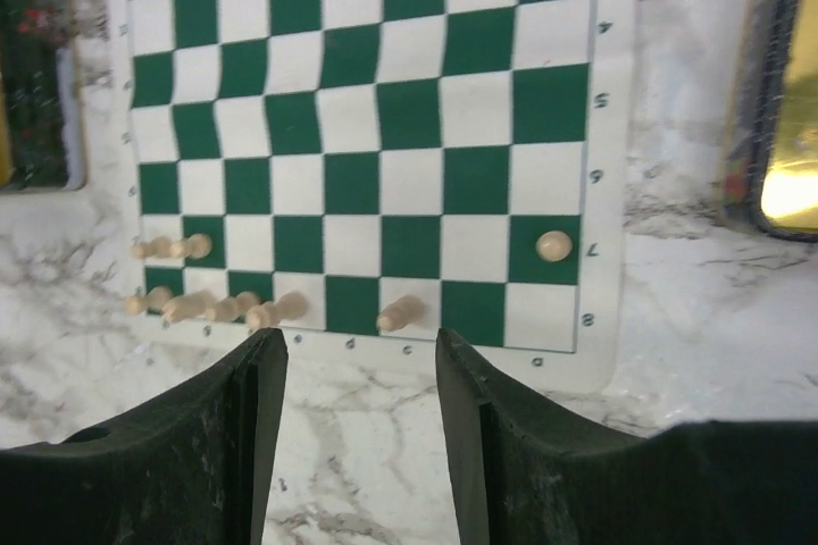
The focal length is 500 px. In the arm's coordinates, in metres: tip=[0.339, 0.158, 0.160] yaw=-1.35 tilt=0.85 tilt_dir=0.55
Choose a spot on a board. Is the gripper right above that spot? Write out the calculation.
Board: pixel (372, 136)
Spot straight below the gripper: (457, 288)
Error right in the picture ≈ -0.049 m
Error up in the picture ≈ 0.089 m
Picture right, in the arm's axes = (cos(yaw), sin(yaw)) = (cos(-1.35), sin(-1.35)) = (0.219, -0.976)
Picture up, in the arm's axes = (-sin(yaw), cos(yaw)) = (0.976, 0.219)
Move = error right × picture right + error up × picture up = -0.049 × (0.219, -0.976) + 0.089 × (0.976, 0.219) = (0.076, 0.067) m
Goal = tip + move = (0.339, 0.158) + (0.076, 0.067) = (0.415, 0.225) m
Distance to move = √(0.076² + 0.067²) = 0.101 m
Lined up (within 0.02 m)? 0.101 ≥ 0.02, so no
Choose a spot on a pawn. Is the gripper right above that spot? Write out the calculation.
Pawn: pixel (278, 315)
Spot straight below the gripper: (457, 288)
Error right in the picture ≈ -0.101 m
Error up in the picture ≈ -0.015 m
Picture right, in the arm's axes = (cos(yaw), sin(yaw)) = (cos(-1.35), sin(-1.35)) = (0.219, -0.976)
Picture up, in the arm's axes = (-sin(yaw), cos(yaw)) = (0.976, 0.219)
Move = error right × picture right + error up × picture up = -0.101 × (0.219, -0.976) + (-0.015) × (0.976, 0.219) = (-0.037, 0.095) m
Goal = tip + move = (0.339, 0.158) + (-0.037, 0.095) = (0.302, 0.253) m
Distance to move = √((-0.037)² + 0.095²) = 0.102 m
Lined up (within 0.02 m)? 0.102 ≥ 0.02, so no
